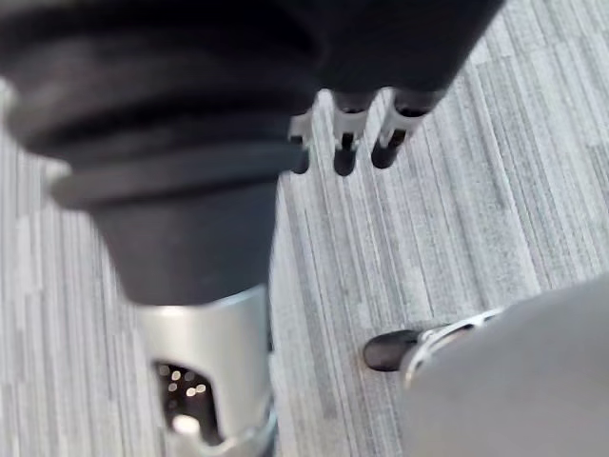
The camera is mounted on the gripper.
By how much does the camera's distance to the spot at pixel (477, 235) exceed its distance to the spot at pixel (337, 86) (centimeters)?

Something like 40.0 centimeters.

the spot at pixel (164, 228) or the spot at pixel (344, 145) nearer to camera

The spot at pixel (164, 228) is closest.

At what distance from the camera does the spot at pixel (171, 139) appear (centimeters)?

6.3 centimeters.

